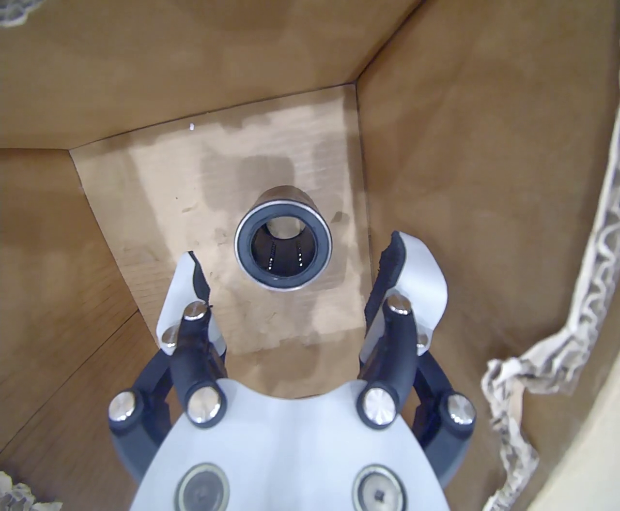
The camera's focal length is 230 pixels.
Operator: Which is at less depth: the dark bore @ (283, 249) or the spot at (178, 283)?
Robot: The spot at (178, 283)
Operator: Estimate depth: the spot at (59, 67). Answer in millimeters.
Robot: 66 mm
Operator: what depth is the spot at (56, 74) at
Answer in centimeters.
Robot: 7.0 cm
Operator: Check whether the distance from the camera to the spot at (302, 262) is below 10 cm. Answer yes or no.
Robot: No
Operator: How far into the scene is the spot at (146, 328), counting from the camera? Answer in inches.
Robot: 8.4 in
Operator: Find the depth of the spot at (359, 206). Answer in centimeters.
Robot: 18.5 cm
